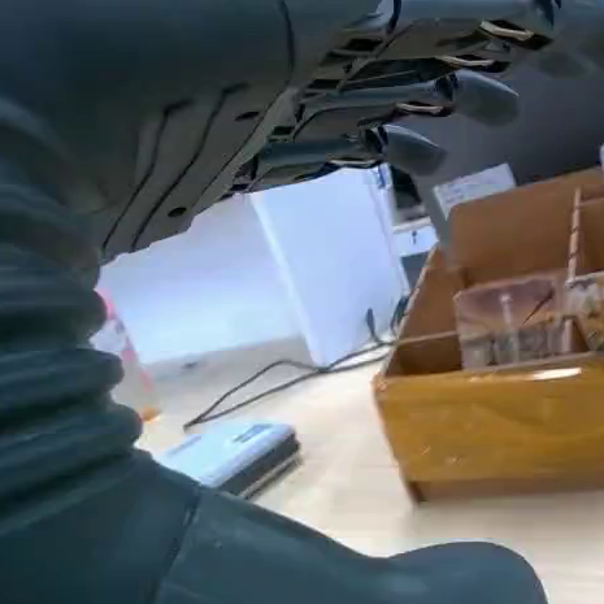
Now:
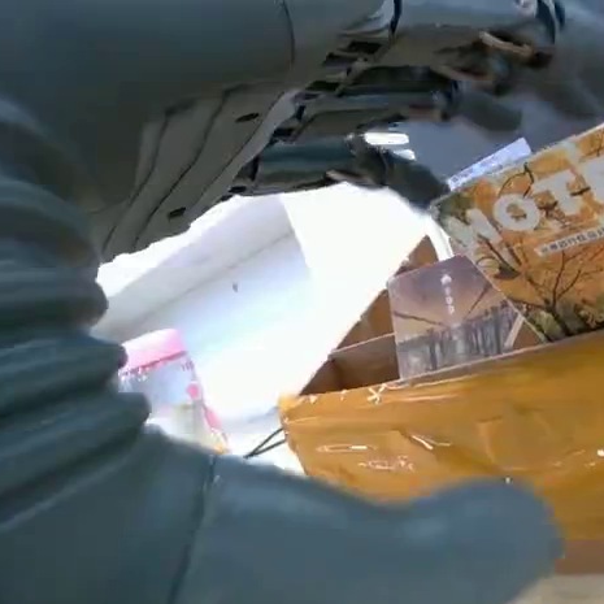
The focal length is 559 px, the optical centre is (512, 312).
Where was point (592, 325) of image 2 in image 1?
out of view
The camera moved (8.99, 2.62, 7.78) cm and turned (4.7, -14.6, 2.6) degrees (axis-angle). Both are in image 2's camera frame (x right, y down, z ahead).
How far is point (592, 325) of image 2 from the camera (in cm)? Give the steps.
In image 1: out of view, so can't triangulate
Depth: about 14.5 cm
